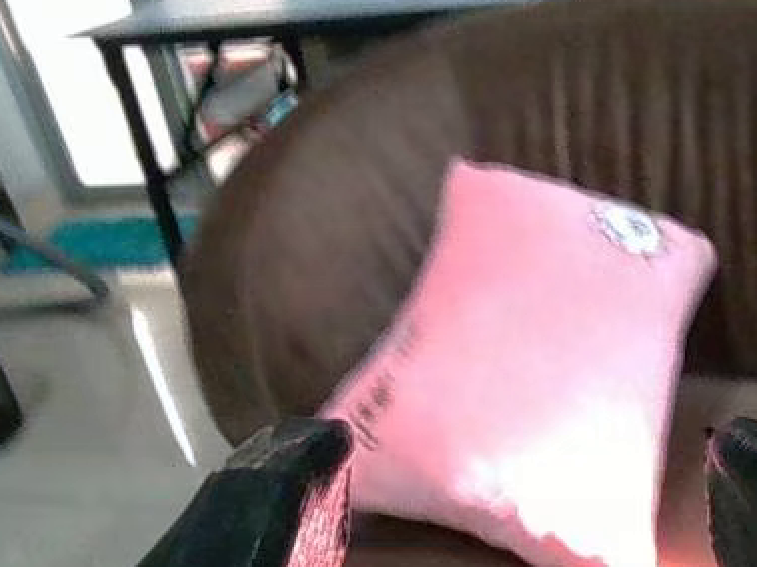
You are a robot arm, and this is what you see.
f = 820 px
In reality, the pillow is 9.4 inches wide.
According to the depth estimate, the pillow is 24.3 inches from the camera.
